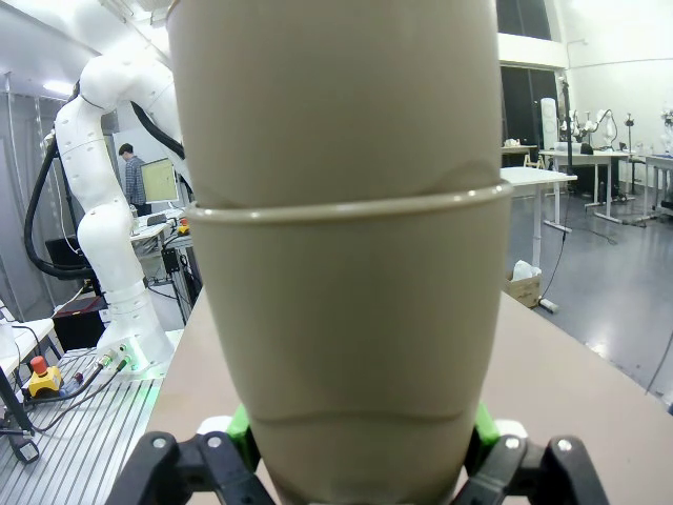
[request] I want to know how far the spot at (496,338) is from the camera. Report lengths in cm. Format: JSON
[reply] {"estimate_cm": 46.1}
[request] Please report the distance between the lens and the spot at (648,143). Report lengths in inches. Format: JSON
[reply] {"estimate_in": 131.8}
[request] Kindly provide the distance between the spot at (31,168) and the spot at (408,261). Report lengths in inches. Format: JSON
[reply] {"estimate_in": 196.6}
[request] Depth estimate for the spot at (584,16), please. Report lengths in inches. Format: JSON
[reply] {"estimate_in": 146.0}
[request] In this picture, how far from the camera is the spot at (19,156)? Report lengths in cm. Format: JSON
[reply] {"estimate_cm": 317.9}
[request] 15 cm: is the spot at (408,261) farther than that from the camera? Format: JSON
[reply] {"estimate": false}
